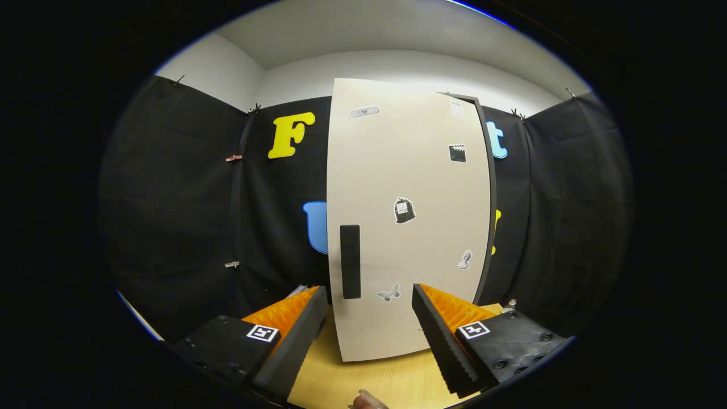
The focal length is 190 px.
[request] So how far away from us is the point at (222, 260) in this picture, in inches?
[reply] 28.4 inches
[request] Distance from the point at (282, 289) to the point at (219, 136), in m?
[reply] 1.007 meters
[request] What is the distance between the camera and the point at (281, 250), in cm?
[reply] 84.3 centimeters
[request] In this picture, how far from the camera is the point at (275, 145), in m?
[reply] 0.817 meters
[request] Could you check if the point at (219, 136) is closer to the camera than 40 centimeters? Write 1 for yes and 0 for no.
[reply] 0
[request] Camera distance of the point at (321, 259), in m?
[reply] 0.842 meters
